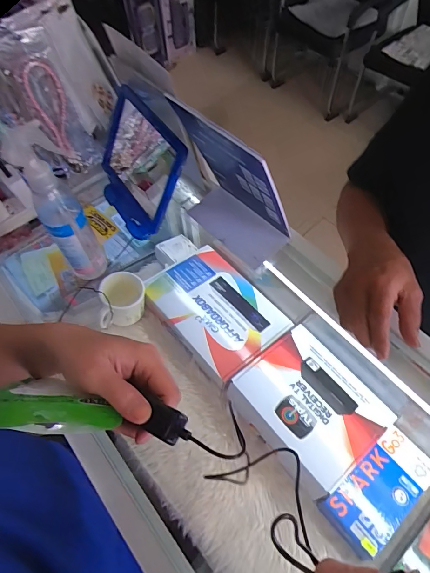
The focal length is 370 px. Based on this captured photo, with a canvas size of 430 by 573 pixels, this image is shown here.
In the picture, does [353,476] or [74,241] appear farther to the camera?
[353,476]

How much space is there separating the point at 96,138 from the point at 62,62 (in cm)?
11.3

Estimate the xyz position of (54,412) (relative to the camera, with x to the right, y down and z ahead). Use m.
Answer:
(-0.121, 0.095, 0.277)

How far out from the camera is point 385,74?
7.611 feet

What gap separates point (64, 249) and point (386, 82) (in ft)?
8.729

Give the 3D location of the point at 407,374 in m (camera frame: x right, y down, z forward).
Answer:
(0.238, 0.108, 0.455)

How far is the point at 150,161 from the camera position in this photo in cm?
70.6

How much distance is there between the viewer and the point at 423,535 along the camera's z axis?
54.1cm

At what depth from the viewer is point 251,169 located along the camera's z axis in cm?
40.7

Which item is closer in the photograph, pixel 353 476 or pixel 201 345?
pixel 353 476

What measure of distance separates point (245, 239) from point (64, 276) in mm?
393

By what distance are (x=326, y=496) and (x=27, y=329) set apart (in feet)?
1.519

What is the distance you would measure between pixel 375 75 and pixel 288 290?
2315mm

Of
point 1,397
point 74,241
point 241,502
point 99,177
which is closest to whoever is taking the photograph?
point 1,397

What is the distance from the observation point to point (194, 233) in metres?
0.817

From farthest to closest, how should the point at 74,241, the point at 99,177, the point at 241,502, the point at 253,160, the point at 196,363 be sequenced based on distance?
the point at 196,363
the point at 99,177
the point at 241,502
the point at 74,241
the point at 253,160

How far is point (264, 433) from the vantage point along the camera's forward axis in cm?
62.6

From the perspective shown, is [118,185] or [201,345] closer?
[118,185]

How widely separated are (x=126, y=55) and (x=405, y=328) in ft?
1.606

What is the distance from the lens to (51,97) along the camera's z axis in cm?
52.4

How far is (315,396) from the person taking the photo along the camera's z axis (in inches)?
23.95

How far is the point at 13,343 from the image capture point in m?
0.370

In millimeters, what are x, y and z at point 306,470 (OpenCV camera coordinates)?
(135, 273, 544)
